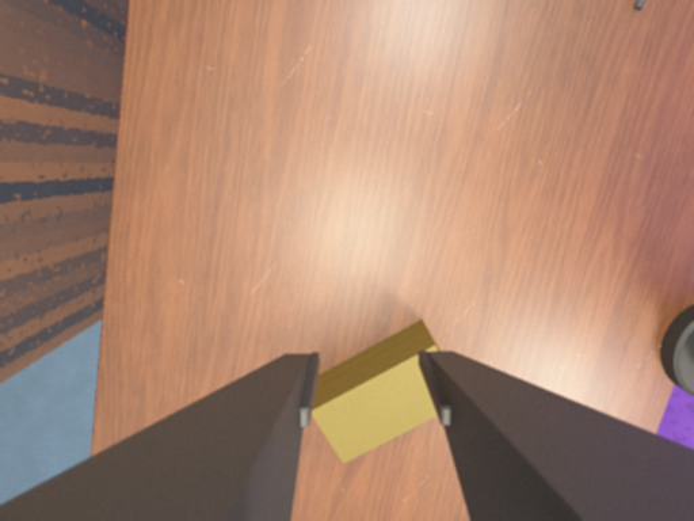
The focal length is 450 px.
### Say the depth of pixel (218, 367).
399 millimetres

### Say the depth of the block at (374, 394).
341 millimetres

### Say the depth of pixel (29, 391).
1096 millimetres

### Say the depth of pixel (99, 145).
817 millimetres

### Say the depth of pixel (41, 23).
617 millimetres

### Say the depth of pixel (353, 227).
374 millimetres

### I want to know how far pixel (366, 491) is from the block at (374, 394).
144 millimetres

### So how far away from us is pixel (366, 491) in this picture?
426 millimetres

